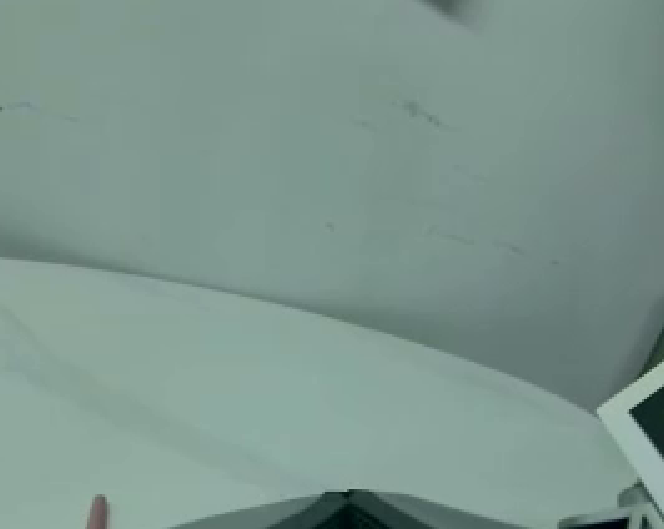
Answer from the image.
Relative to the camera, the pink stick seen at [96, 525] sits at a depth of 148 mm.
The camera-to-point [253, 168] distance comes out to 490 mm.
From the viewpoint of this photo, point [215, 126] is 464 mm away.
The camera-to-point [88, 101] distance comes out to 415 mm.
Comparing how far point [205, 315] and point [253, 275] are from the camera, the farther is point [253, 275].
